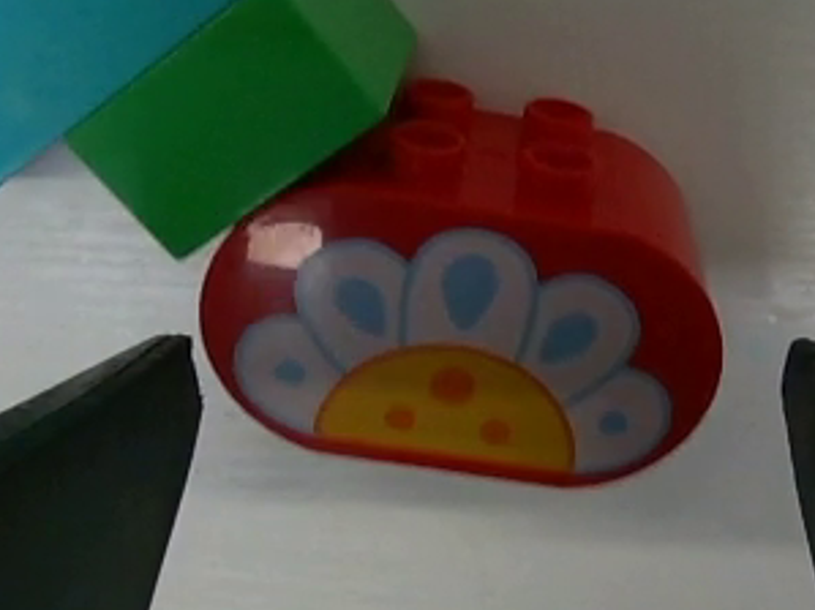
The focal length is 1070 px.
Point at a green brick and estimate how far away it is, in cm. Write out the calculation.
Position in the image: (295, 66)
Endpoints: (198, 33), (309, 167)
Size in pixels = sqrt((309 - 198)^2 + (167 - 33)^2) = 174 px
Physical size: about 1.9 cm
Depth = focal length * physical size / size in pixels = 1070 * 1.9 / 174 = 11.7 cm
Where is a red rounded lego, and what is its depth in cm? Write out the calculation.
Position in the image: (478, 298)
Endpoints: (224, 243), (714, 315)
Size in pixels = sqrt((714 - 224)^2 + (315 - 243)^2) = 495 px
Physical size: about 5.7 cm
Depth = focal length * physical size / size in pixels = 1070 * 5.7 / 495 = 12.3 cm
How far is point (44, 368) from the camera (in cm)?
16.8
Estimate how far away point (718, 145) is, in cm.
15.0
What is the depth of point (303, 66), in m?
0.115
